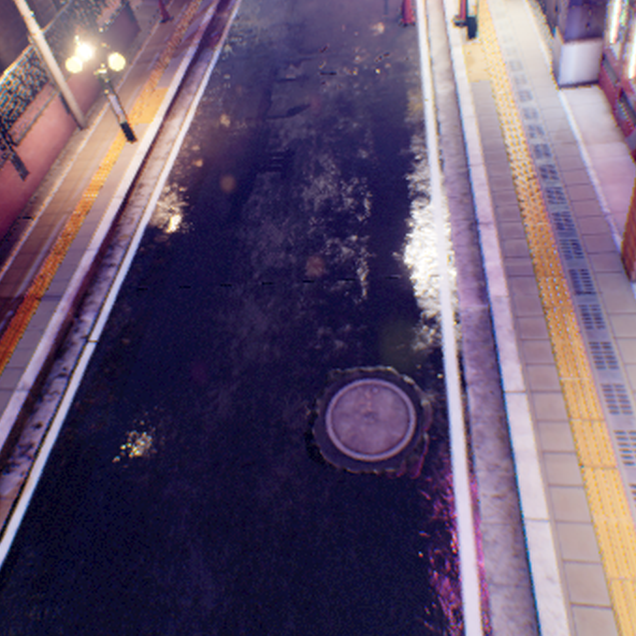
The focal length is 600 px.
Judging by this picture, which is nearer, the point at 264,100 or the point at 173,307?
the point at 173,307

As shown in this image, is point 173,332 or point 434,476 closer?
point 434,476

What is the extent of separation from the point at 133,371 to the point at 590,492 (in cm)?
569

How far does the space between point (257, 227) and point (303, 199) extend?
0.98m

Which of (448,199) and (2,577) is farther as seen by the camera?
(448,199)

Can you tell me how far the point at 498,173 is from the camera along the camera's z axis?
9.44 m

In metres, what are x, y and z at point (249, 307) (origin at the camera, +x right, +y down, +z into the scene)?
(-1.04, -0.20, 8.87)

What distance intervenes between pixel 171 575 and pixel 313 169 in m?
6.84

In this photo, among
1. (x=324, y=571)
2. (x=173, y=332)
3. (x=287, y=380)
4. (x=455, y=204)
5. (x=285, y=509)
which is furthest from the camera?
(x=455, y=204)

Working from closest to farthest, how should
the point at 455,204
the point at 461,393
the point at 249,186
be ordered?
the point at 461,393 → the point at 455,204 → the point at 249,186

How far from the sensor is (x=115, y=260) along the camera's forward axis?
32.9 ft

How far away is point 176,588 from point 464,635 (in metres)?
2.84

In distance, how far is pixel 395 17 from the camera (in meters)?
13.9

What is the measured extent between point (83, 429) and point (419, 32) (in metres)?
11.0

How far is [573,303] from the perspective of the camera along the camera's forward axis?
7731mm

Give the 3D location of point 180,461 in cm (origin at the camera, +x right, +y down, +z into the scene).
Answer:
(-170, 168, 754)

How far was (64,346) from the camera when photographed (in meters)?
8.99

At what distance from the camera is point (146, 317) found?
911cm

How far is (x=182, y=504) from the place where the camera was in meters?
7.20

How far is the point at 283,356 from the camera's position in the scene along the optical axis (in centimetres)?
823

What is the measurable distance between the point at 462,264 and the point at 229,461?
163 inches

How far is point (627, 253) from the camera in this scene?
767 cm

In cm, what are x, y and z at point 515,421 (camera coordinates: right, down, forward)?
(208, 104, 694)
